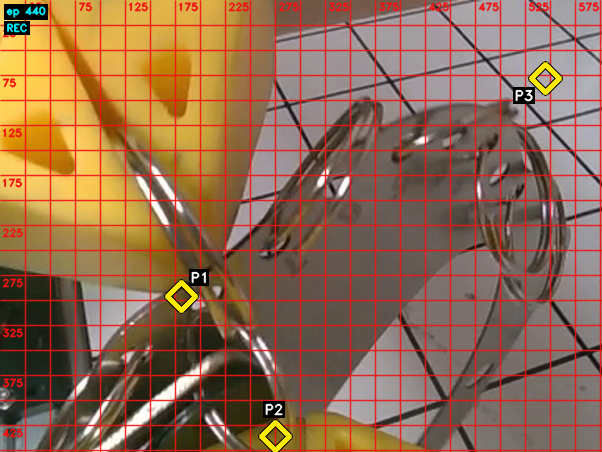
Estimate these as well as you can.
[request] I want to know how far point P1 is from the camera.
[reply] 7.9 cm
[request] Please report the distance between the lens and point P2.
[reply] 8.2 cm
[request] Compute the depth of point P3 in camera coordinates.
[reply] 60.0 cm
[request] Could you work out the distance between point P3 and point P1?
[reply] 59.2 cm
